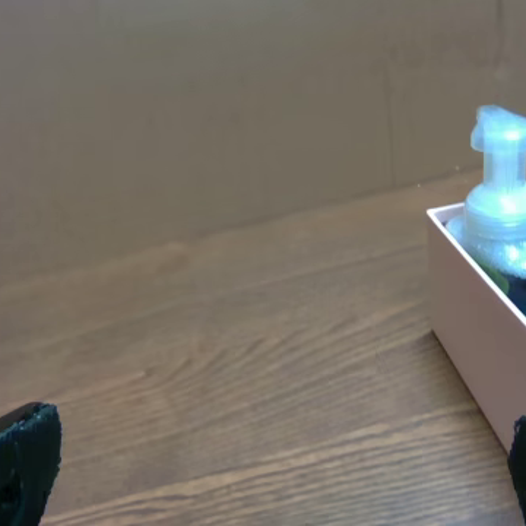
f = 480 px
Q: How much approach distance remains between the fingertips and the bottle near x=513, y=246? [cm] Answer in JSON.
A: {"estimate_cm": 16.7}
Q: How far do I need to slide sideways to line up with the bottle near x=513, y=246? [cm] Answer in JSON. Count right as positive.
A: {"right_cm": 12.7}
